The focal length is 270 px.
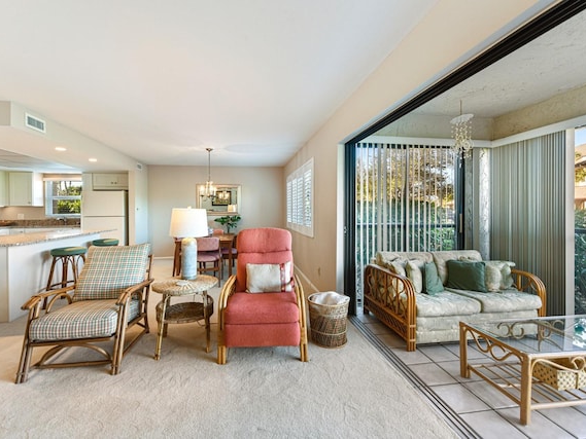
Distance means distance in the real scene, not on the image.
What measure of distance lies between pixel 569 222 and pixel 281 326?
11.0 ft

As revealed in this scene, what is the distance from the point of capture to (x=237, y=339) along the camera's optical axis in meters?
2.23

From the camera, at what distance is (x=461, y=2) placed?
1.49 meters

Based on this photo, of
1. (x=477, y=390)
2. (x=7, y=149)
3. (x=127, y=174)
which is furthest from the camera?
(x=127, y=174)

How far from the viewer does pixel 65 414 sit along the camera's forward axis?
1.66 meters

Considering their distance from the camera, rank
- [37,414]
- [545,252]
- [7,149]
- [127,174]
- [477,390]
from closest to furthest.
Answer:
[37,414], [477,390], [545,252], [7,149], [127,174]

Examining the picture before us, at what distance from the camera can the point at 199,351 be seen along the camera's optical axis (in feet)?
8.07

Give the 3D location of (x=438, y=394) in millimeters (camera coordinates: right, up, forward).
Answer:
(998, -1210, 1907)

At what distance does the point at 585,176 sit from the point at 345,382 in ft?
10.9

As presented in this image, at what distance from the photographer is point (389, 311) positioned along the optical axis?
284 cm

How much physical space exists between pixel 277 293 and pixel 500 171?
354cm

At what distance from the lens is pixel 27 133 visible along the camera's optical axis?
3142 millimetres

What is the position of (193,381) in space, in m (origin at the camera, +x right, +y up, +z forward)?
(-0.75, -1.21, 2.01)

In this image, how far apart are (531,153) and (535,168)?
188 millimetres

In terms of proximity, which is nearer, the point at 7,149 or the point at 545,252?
the point at 545,252

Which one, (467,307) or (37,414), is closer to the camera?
(37,414)

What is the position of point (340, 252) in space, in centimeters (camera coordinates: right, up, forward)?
(57, -40, 333)

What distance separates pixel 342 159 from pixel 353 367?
2233mm

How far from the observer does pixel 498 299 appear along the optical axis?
8.70 feet

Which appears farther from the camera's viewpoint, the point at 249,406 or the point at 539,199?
the point at 539,199

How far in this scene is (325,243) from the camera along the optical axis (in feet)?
12.4

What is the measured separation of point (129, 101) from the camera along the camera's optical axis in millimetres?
2933

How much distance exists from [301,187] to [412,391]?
12.5 feet
